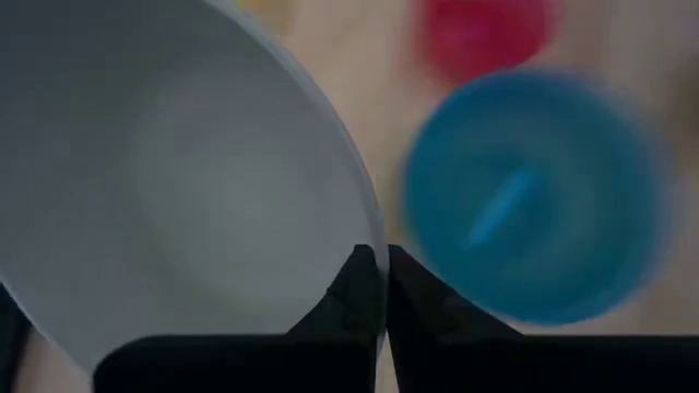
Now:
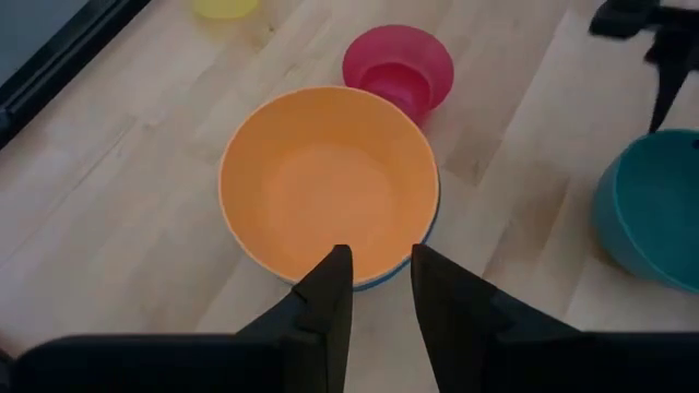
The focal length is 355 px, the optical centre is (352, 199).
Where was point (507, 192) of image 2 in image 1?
[635, 98]
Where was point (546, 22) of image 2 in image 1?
out of view
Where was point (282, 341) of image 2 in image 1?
on the gripper
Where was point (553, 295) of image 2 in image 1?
out of view
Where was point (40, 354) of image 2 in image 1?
on the gripper
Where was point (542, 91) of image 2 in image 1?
out of view
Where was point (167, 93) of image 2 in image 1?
hidden
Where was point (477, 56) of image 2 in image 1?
out of view
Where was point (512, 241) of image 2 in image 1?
[661, 151]
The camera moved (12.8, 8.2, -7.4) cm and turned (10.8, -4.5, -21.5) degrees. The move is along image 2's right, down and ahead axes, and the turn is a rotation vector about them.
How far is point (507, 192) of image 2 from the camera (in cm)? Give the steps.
Match in image 1: (635, 98)
Lens distortion: small
Corrected for the turn = (635, 98) rotated by (-10.8, 4.5, 21.5) degrees = (687, 283)
Disparity in x = 687 − 507 = 180 px
Pixels from centre = 687 − 352 = 335 px
Depth = (focal length × move right − pixels from centre × move ahead) ÷ disparity = (355 × 12.8 − 335 × (-7.4)) ÷ 180 = (4544 − (-2479)) ÷ 180 = 7023 ÷ 180 = 39.0 cm
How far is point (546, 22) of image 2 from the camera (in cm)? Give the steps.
Match in image 1: out of view, so can't triangulate
Depth by eye ≈ 46.1 cm
